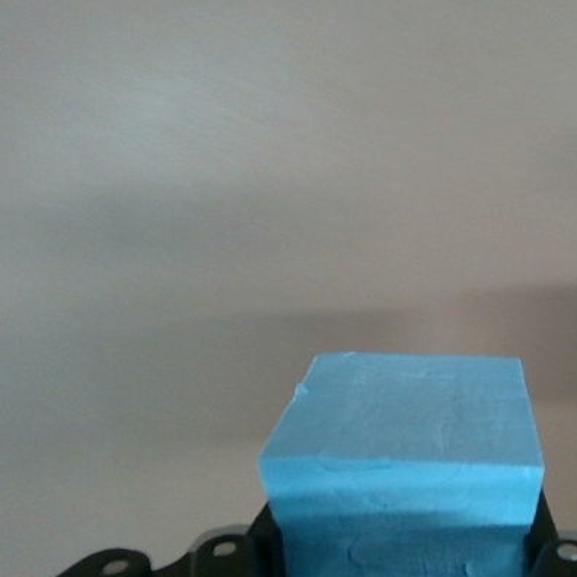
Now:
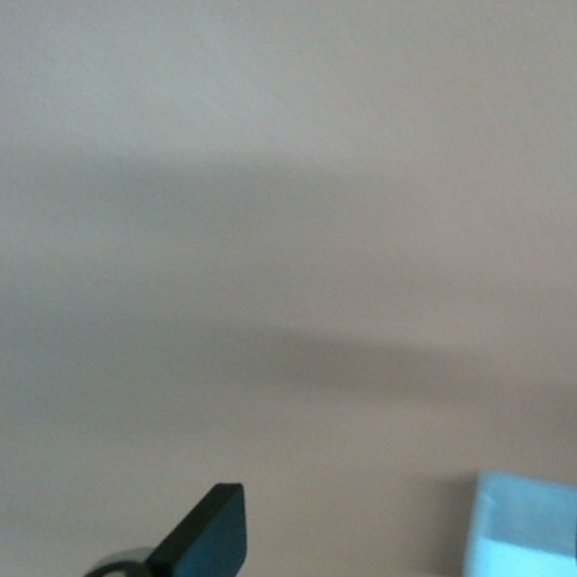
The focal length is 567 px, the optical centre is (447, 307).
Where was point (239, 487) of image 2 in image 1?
on the gripper
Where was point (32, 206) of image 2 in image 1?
[243, 234]
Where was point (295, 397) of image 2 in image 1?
[548, 376]
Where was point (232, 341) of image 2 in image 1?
[475, 332]
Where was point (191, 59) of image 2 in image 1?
[398, 39]
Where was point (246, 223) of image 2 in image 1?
[478, 204]
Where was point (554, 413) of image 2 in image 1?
out of view
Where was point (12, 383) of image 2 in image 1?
[244, 422]
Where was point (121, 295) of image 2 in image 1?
[349, 308]
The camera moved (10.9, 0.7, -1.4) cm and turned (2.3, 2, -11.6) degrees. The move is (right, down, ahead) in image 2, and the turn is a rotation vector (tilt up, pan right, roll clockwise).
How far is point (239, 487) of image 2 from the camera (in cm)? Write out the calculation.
Same point in image 1: it moves with the camera, so can't triangulate
Estimated depth ≈ 14.9 cm
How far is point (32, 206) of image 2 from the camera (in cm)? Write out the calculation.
Same point in image 1: (243, 234)
Lens distortion: small
Corrected for the turn = (243, 234) rotated by (-2.3, -2, 11.6) degrees = (239, 214)
Parallax in x = 239 - 32 = 207 px
Pixels from centre = 239 - 447 = -208 px
Depth = (focal length * move right - pixels from centre * move ahead) / parallax = (567 * 10.9 - (-208) * (-1.4)) / 207 = (6180.3 - 291.2) / 207 = 5889.1 / 207 = 28.4 cm
